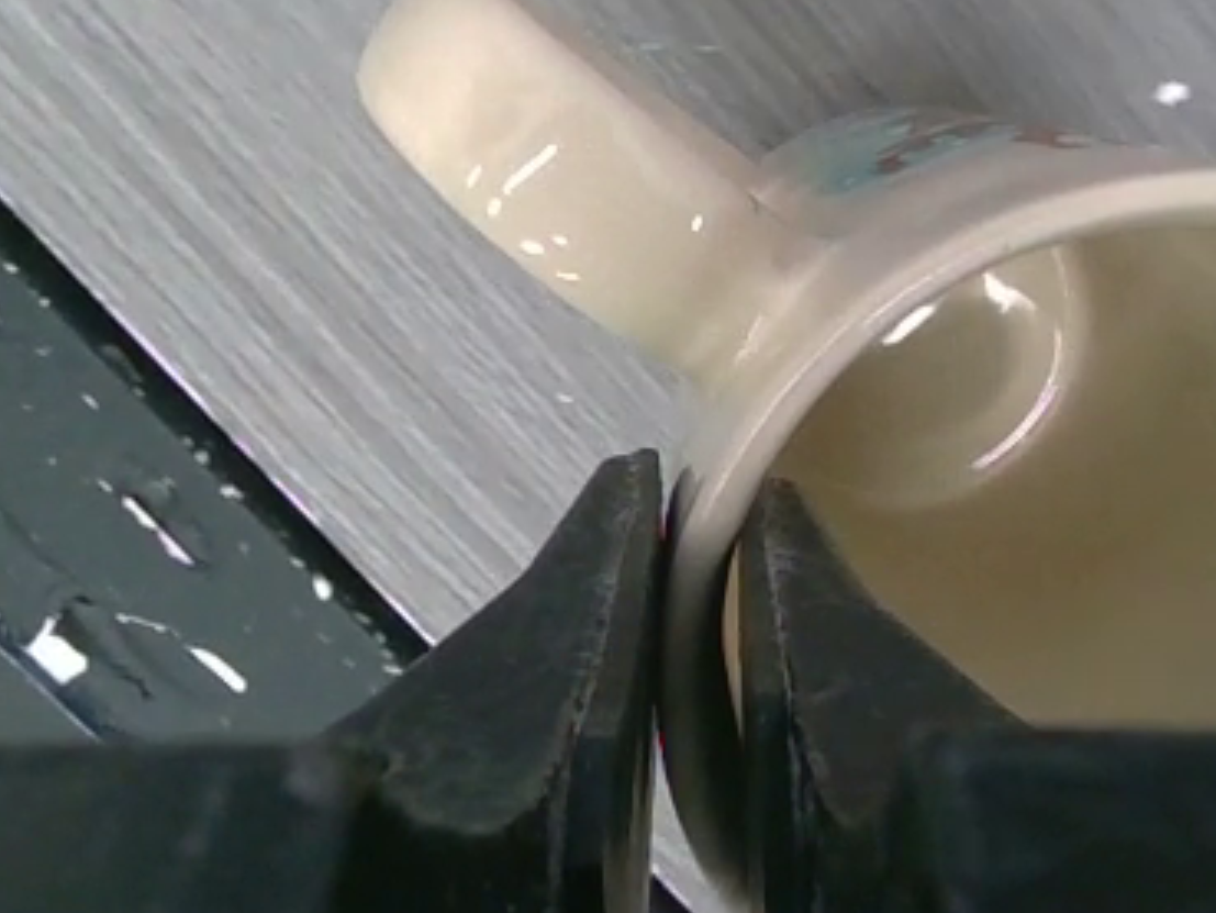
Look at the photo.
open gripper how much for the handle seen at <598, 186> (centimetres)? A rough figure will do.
2 centimetres

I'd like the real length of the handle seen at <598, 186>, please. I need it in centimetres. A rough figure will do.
5 centimetres

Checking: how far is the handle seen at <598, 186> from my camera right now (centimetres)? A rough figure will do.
14 centimetres

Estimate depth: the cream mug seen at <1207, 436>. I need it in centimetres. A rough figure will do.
19 centimetres

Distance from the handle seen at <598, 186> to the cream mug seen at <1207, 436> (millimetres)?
101 millimetres

